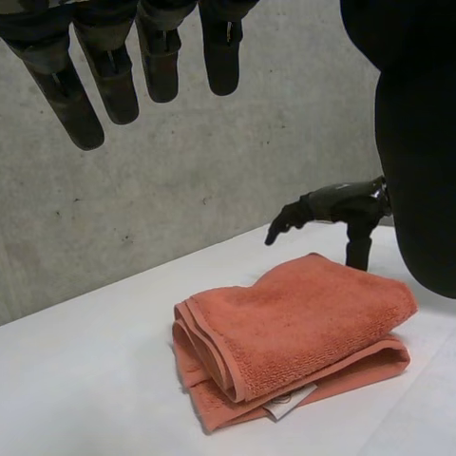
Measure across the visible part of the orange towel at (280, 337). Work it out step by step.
Actual span ~ 23.8 cm
Endpoints: (179, 369), (412, 296)
Span in the image = sqrt((412 - 179)**2 + (369 - 296)**2) = 244 px
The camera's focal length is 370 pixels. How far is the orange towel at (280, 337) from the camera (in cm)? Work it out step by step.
Distance = focal length * actual span / span in the image = 370 * 23.8 / 244 = 36.1 cm
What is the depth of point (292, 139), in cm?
102.6
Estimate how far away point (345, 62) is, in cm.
116.6
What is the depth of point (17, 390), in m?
0.400
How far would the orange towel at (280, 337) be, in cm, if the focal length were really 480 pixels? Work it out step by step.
Distance = focal length * actual span / span in the image = 480 * 23.8 / 244 = 46.8 cm
